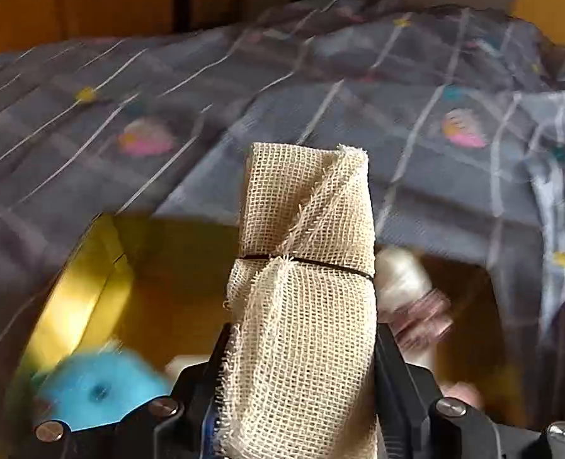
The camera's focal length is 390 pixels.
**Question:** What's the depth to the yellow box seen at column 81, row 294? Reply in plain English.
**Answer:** Roughly 23.3 cm from the viewpoint.

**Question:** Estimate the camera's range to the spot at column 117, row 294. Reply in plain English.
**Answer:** Around 26.3 cm.

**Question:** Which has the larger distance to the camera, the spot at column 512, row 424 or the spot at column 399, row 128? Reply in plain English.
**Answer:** The spot at column 399, row 128 is deeper.

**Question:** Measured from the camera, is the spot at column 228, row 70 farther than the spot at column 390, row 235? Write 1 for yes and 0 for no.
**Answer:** 1

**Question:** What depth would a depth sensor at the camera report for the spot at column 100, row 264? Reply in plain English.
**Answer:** Approximately 25.5 cm.

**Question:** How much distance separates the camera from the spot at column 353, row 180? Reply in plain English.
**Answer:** Roughly 12.2 cm from the viewpoint.

